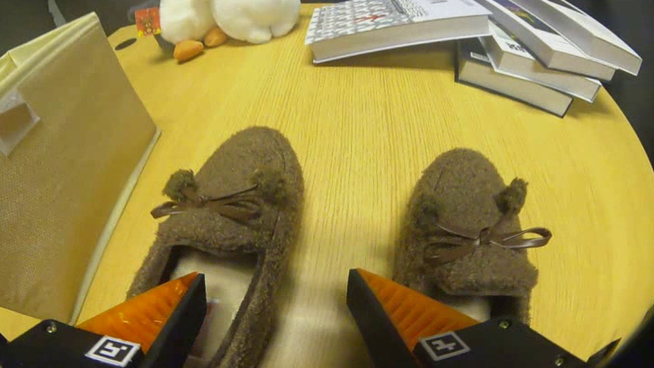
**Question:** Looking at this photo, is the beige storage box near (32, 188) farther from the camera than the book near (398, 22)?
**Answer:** no

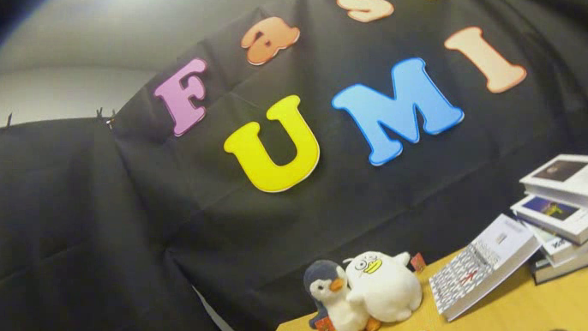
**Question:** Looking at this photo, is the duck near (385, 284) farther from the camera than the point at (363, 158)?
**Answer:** no

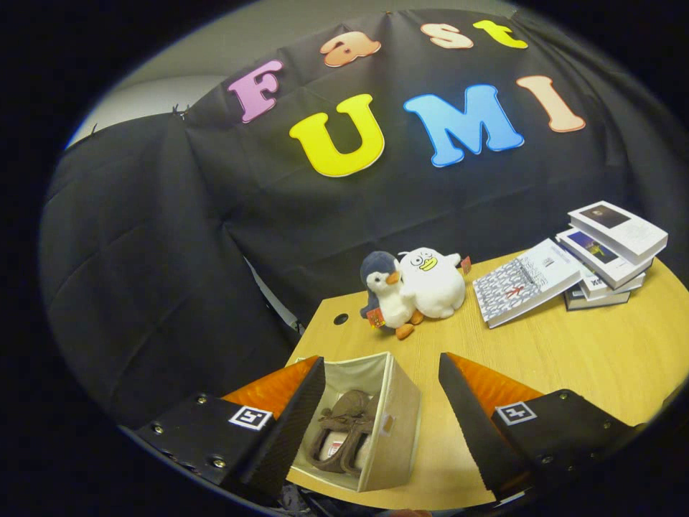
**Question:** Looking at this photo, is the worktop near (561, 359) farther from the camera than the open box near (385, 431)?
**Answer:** yes

